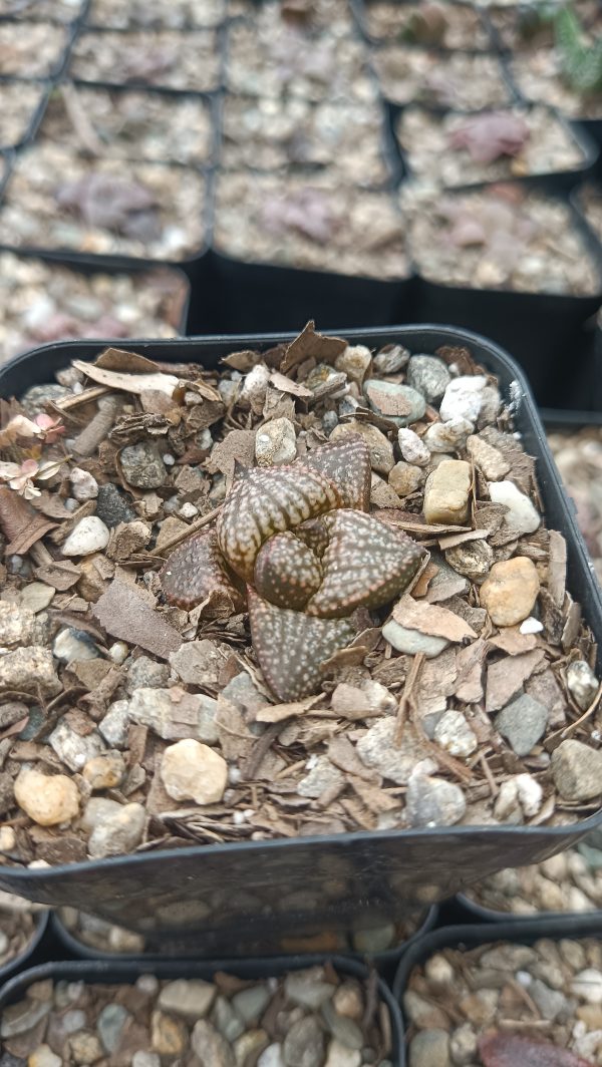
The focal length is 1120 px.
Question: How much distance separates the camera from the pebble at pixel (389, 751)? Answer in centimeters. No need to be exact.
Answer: Its depth is about 14 centimeters.

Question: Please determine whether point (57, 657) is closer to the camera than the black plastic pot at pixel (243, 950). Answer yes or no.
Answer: yes

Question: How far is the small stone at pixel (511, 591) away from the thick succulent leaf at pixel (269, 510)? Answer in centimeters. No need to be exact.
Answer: Roughly 3 centimeters in a straight line.

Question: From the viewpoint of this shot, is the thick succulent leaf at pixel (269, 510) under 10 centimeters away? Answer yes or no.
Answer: no

